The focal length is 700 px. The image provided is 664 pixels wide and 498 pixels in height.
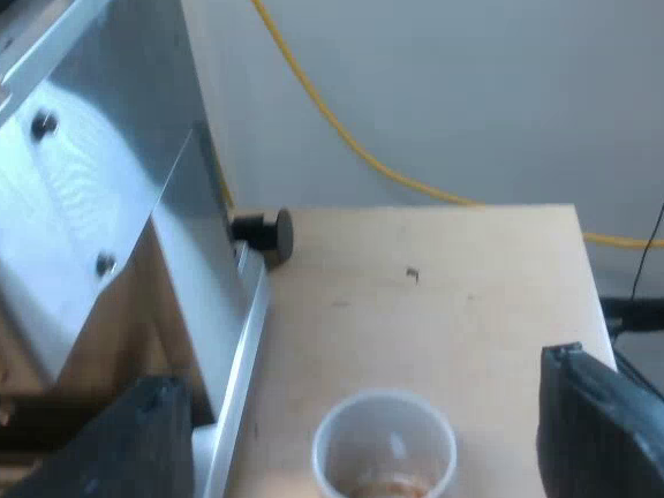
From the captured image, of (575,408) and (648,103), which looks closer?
(575,408)

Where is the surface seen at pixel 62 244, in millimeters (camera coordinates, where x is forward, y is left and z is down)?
(287, 108, -2)

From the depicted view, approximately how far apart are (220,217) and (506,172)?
802mm

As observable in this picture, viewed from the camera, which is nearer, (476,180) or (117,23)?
(117,23)

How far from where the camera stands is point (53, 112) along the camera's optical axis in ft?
0.918

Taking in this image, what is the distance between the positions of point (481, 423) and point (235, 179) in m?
0.837

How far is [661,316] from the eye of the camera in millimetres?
1358

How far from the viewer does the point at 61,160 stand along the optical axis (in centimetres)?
28.6

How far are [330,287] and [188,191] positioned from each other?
24.5 centimetres

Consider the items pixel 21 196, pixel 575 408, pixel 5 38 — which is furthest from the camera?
pixel 5 38

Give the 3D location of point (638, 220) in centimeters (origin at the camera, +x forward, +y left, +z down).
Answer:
(123.2, -53.7, -5.0)

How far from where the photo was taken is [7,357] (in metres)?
0.264

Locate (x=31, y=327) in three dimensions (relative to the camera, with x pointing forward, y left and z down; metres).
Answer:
(0.264, 0.111, 0.029)

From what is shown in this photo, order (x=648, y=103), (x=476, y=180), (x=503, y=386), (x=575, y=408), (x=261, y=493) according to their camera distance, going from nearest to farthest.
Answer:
(x=575, y=408) < (x=261, y=493) < (x=503, y=386) < (x=648, y=103) < (x=476, y=180)

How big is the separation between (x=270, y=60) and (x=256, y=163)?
19.6 cm

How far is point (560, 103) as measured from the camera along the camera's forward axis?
1104mm

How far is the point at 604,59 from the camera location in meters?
1.058

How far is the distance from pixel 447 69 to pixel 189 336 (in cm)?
78.7

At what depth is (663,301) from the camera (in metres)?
1.339

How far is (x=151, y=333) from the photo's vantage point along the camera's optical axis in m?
0.424

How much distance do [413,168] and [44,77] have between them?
3.176ft

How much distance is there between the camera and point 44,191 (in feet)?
0.900
